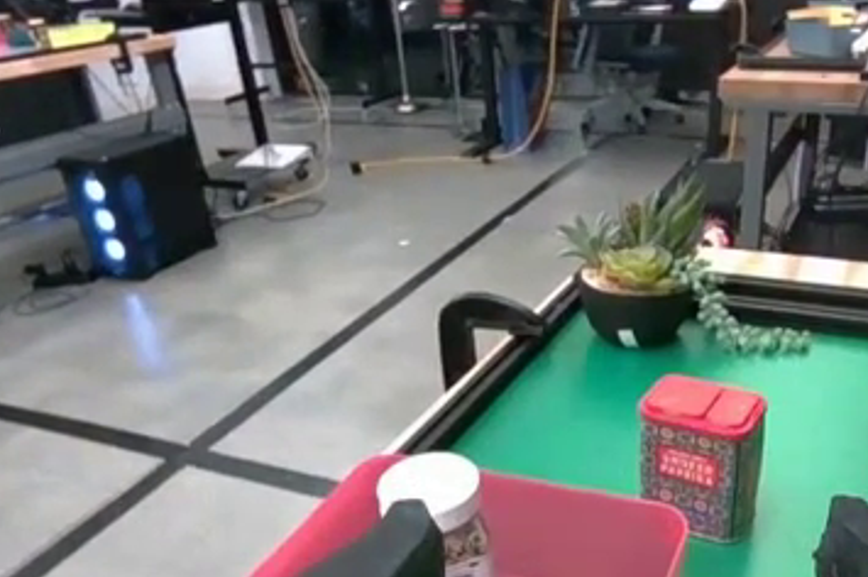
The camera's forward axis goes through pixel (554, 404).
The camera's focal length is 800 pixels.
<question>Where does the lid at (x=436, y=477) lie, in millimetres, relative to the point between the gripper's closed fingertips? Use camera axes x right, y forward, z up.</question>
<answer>[-66, 267, -17]</answer>
